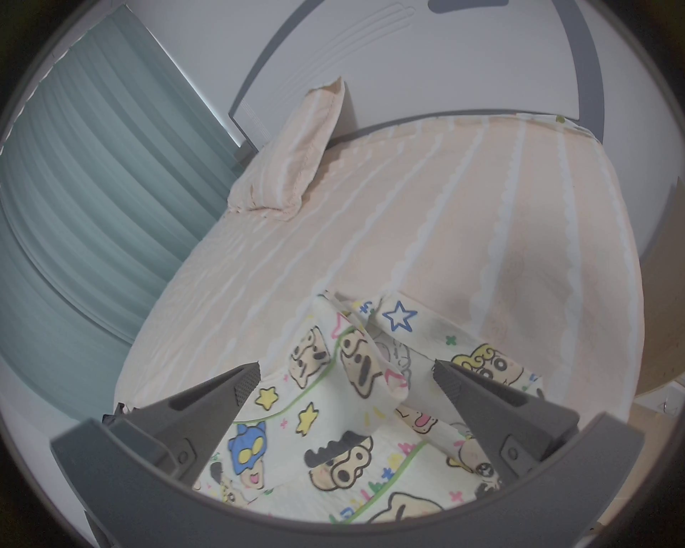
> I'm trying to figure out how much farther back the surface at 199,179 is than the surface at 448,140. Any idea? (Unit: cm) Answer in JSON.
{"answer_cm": 78.5}
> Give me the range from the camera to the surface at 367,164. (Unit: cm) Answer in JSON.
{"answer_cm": 35.6}
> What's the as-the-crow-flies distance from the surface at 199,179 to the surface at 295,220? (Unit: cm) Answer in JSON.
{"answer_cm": 132.8}
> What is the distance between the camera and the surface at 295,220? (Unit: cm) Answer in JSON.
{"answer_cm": 35.1}
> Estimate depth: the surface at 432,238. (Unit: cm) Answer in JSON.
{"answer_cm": 17.7}
